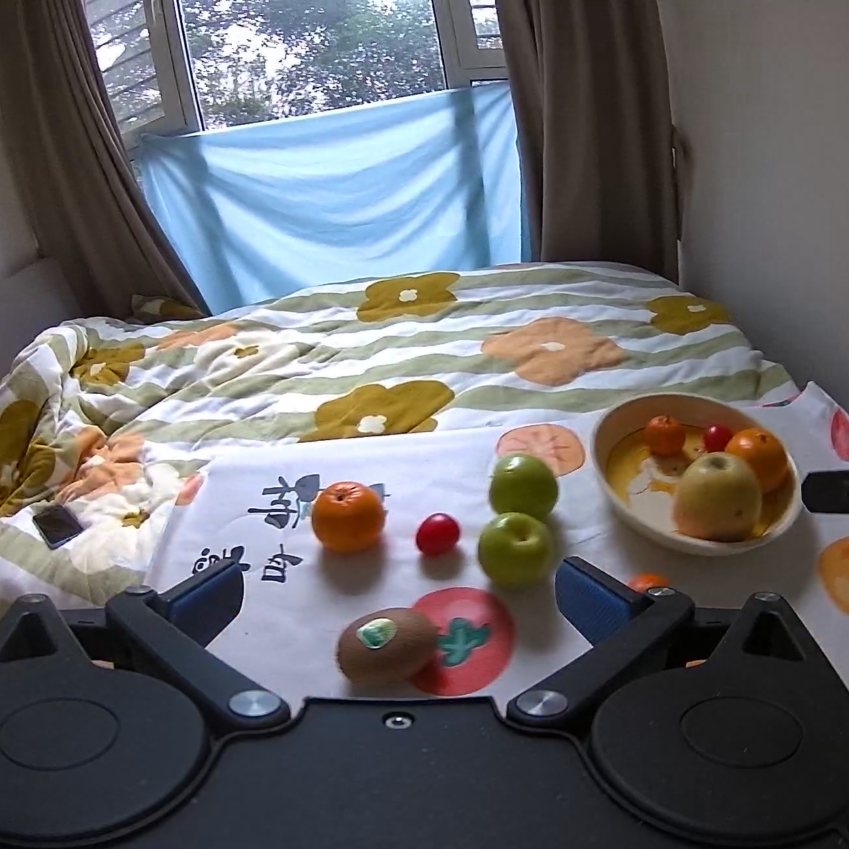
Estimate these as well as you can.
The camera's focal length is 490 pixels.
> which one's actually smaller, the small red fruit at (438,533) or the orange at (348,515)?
the small red fruit
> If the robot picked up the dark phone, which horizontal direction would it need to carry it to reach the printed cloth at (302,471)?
right
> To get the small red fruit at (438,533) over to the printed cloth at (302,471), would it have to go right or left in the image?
left
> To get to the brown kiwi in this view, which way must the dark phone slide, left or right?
right
